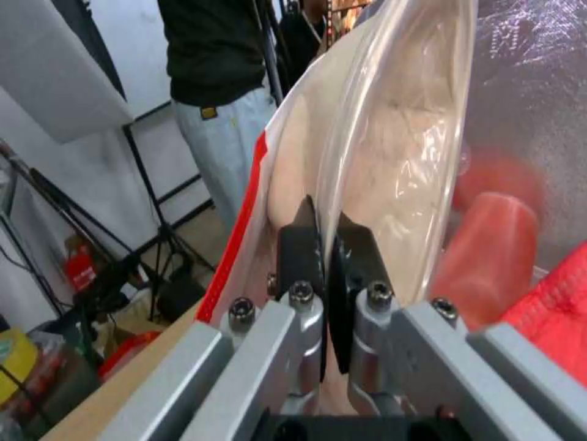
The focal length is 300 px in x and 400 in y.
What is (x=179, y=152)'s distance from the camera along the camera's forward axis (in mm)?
2386

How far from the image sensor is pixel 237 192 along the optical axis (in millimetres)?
962

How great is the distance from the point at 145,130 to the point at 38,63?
3.610 ft

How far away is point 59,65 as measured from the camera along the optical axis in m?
1.11

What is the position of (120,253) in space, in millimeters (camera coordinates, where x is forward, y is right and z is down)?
(2376, -1377, 192)

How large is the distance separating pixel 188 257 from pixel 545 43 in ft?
6.87

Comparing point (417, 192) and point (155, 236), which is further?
point (155, 236)

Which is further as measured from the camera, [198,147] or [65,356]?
[198,147]

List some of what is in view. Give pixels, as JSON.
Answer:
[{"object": "clear lid", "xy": [397, 152]}]

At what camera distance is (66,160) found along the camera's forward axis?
2058mm

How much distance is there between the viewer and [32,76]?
3.770 feet

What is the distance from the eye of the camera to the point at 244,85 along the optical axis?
2.825ft

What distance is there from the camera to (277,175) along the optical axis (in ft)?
0.57

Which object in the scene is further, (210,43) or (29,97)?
(29,97)

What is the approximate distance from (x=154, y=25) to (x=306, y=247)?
2.35 m

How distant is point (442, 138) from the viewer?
7.92 inches

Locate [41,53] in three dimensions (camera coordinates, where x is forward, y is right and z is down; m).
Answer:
(1.083, -0.918, -0.461)

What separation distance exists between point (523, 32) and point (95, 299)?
2.21 m
